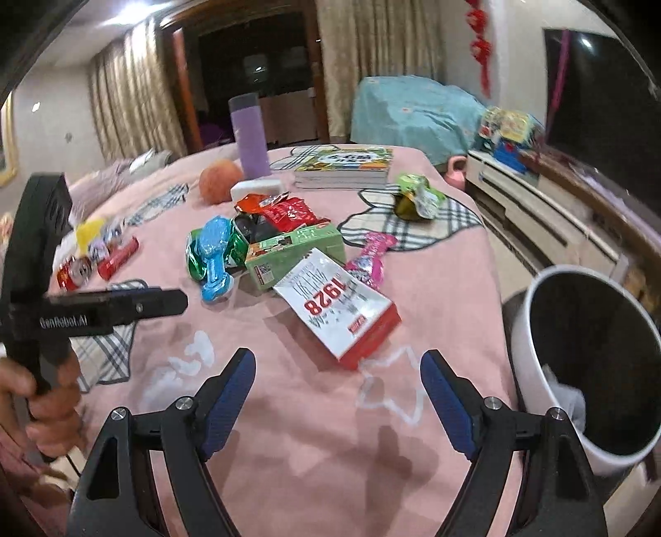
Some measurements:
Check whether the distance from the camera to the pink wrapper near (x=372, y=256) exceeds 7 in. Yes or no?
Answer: yes
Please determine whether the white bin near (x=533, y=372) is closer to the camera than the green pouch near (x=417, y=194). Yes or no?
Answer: yes
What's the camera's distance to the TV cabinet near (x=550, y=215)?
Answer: approximately 30.3 in
